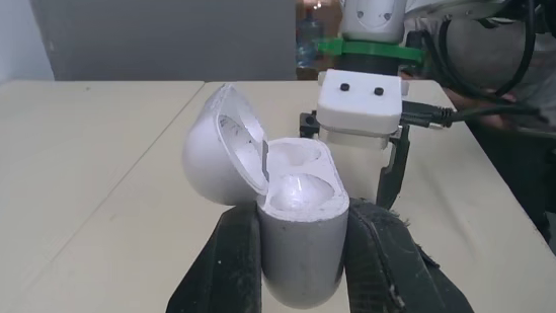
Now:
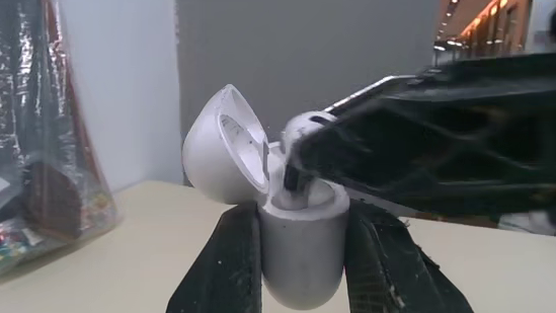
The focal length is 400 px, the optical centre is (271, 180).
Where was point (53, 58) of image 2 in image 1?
out of view
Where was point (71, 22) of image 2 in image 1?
out of view
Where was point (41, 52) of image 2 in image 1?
out of view
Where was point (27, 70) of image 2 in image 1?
out of view
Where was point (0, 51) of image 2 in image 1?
out of view
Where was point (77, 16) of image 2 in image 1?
out of view
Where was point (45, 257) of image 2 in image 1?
out of view
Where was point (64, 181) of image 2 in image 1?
out of view
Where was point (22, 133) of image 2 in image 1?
out of view
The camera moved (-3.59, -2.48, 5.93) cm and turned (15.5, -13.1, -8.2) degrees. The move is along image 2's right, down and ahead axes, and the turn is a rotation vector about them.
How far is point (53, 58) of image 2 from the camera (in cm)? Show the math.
Same point in image 1: out of view, so can't triangulate
Estimated depth: about 48.6 cm
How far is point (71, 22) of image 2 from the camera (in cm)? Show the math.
Same point in image 1: out of view, so can't triangulate
Estimated depth: about 56.1 cm
